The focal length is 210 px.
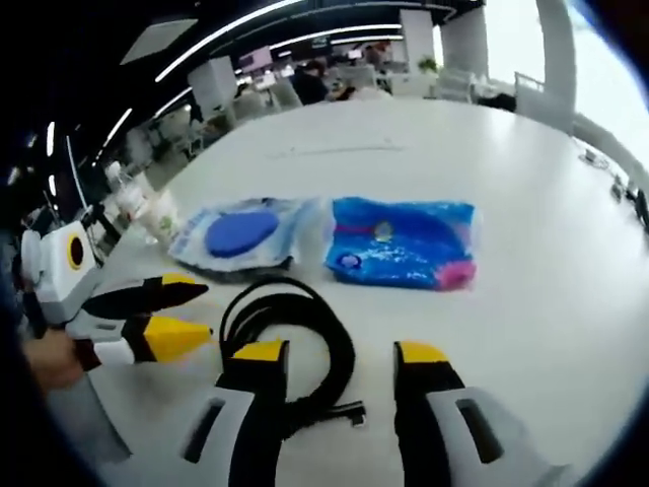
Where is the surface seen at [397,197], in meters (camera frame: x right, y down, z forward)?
(0.075, -0.063, 0.253)

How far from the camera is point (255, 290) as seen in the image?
194 mm

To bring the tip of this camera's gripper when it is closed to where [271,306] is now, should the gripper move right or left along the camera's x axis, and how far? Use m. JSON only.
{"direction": "left", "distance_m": 0.066}

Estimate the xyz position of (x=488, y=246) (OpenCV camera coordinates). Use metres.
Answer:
(0.155, -0.002, 0.180)

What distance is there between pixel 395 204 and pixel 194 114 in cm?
399.2

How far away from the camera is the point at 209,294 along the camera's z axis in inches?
7.85

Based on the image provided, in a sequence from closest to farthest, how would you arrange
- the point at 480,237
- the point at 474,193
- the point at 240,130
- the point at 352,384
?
the point at 352,384 → the point at 480,237 → the point at 474,193 → the point at 240,130

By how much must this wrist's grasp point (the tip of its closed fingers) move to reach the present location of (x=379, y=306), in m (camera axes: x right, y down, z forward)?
(0.023, -0.009, 0.036)

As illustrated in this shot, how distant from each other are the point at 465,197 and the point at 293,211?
8.51 inches

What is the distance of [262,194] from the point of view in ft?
1.038

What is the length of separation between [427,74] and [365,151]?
9.823 feet

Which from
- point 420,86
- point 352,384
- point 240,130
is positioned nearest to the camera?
point 352,384

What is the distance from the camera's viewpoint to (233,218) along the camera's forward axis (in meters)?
0.261

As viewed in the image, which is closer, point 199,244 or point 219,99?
point 199,244

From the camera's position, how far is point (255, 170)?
1.277ft

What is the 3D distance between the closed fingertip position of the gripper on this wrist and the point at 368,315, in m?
0.036

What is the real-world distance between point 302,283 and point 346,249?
0.161 feet

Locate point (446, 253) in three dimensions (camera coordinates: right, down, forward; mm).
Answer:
(94, 4, 167)

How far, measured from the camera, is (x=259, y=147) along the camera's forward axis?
0.499 meters

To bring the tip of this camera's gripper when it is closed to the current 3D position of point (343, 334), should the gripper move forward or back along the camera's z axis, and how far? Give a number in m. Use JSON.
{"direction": "forward", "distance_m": 0.019}

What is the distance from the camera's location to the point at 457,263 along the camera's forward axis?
0.519ft

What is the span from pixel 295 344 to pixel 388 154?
0.321 meters

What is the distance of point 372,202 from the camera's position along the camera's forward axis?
18.2 centimetres

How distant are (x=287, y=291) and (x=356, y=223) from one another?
8.7 cm

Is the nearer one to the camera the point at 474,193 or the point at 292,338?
the point at 292,338

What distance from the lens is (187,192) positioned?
0.424 meters

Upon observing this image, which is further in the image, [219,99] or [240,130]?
[219,99]
